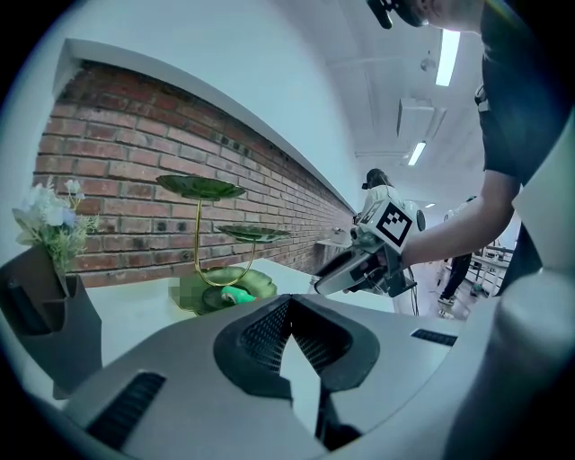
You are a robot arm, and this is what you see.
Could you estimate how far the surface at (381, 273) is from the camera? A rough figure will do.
~20 cm.
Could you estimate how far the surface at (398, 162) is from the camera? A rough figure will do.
~293 cm.
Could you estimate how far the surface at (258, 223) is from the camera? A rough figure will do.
~81 cm.
